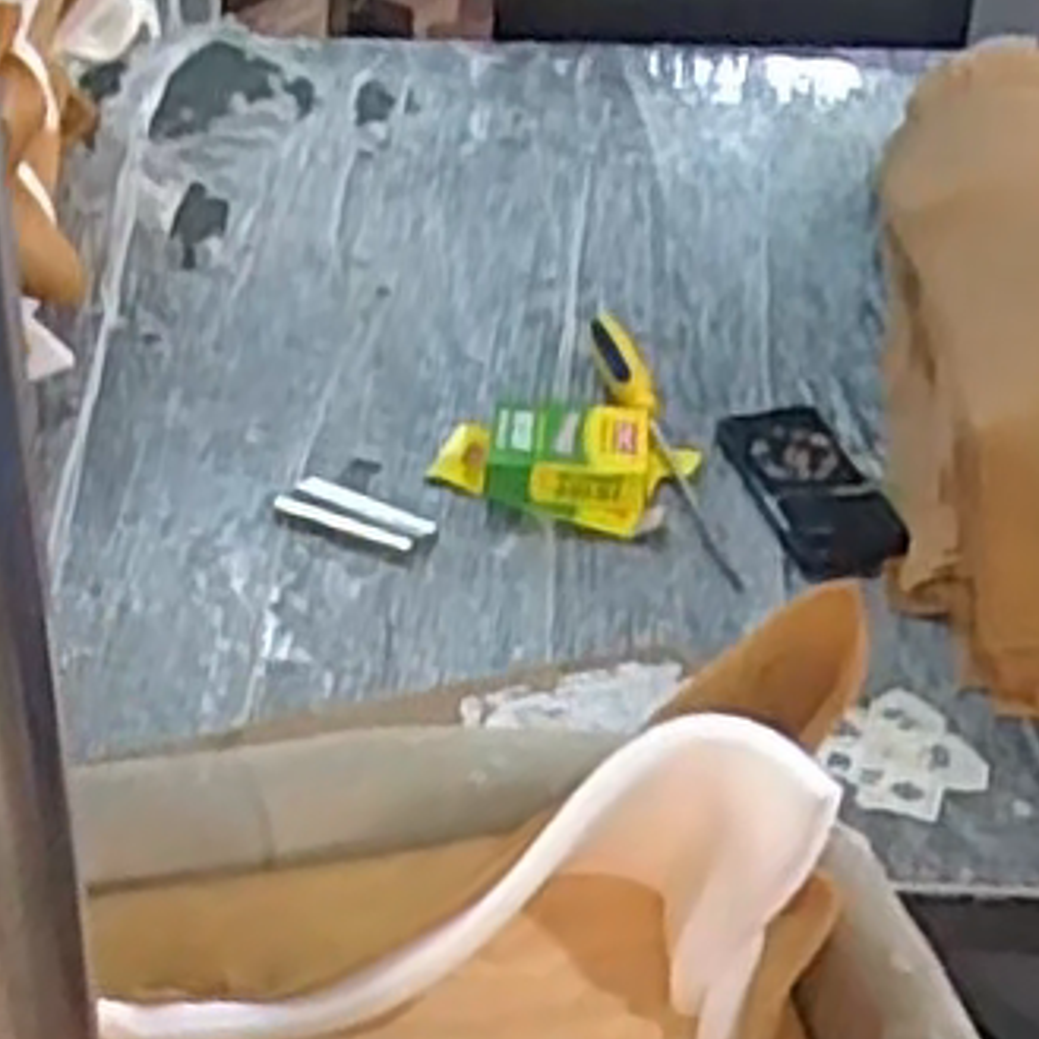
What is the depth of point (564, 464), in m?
1.341
